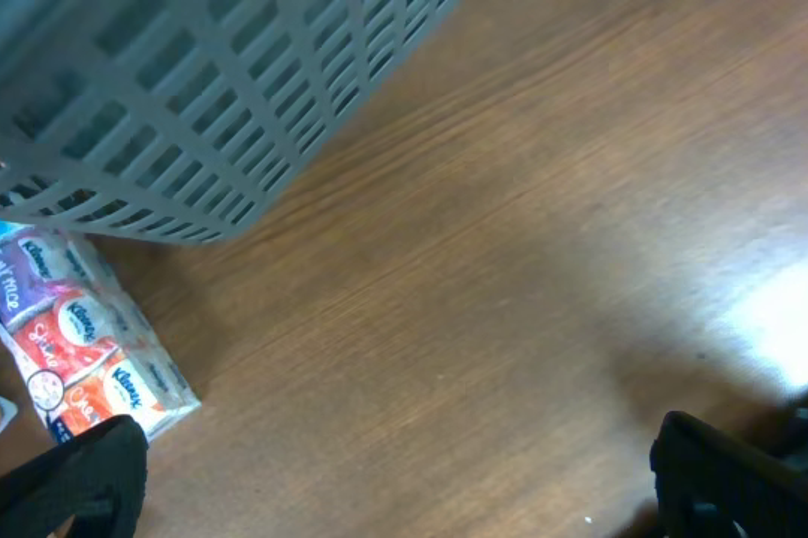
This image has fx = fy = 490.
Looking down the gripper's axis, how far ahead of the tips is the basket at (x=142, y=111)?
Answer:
12.0 centimeters.
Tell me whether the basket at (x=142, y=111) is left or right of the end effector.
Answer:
Left.
